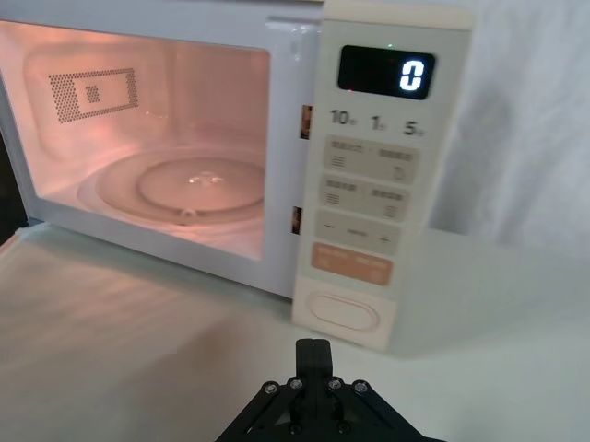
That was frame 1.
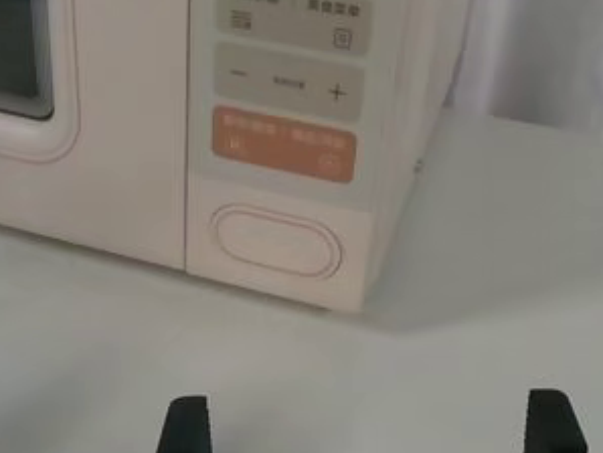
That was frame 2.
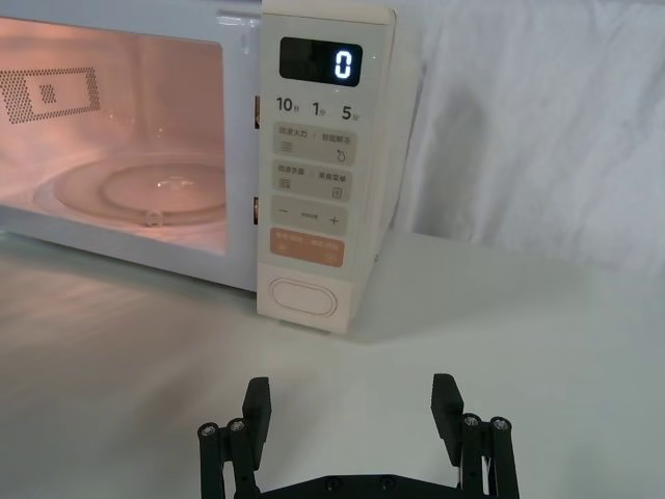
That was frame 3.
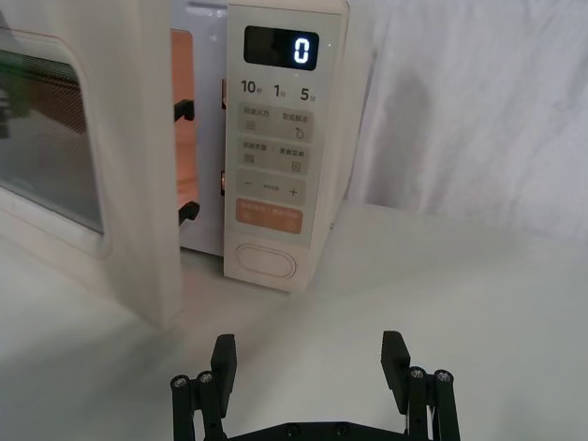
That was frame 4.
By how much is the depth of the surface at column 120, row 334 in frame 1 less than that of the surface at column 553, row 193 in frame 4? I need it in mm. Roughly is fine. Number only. 268
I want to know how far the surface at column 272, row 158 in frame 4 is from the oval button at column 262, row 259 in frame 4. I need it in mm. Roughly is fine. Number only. 97
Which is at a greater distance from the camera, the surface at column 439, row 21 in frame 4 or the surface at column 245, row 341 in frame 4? surface at column 439, row 21 in frame 4
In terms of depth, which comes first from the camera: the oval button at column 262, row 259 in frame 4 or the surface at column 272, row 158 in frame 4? surface at column 272, row 158 in frame 4
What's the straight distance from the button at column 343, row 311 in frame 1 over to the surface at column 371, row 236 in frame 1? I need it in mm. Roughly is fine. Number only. 73
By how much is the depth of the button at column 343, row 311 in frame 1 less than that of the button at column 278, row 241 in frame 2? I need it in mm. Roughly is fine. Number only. 53
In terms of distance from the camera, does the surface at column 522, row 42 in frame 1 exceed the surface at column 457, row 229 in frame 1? No
